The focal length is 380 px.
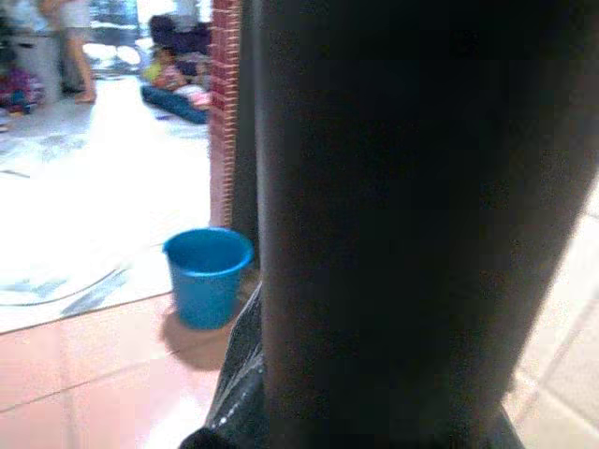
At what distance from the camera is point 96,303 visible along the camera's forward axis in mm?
1186

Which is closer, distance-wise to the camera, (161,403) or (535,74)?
(535,74)

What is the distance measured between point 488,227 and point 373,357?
0.030 metres

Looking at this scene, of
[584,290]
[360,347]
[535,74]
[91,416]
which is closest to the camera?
[535,74]

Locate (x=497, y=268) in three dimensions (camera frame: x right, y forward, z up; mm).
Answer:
(30, 59, -8)

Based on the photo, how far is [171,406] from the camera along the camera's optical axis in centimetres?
92.4

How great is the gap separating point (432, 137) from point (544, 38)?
1.6cm

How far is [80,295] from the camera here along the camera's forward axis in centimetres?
121.0

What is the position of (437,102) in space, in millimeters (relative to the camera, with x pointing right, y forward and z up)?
(17, 48, 15)

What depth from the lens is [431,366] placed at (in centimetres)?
6.8

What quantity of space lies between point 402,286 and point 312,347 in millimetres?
21

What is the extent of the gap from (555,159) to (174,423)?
40.26 inches

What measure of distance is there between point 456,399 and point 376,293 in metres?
0.028

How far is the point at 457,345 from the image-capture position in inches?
2.58

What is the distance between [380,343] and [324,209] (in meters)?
0.027

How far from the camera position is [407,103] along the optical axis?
48 millimetres

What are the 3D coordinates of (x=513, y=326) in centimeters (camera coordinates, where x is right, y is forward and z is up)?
(3.7, 6.7, -1.9)

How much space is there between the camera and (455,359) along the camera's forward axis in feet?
0.219

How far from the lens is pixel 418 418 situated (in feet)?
0.238

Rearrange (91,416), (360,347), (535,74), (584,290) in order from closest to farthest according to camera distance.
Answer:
1. (535,74)
2. (360,347)
3. (584,290)
4. (91,416)

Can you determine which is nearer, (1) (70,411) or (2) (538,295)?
(2) (538,295)

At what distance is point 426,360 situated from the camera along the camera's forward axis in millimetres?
67

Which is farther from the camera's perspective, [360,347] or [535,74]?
[360,347]
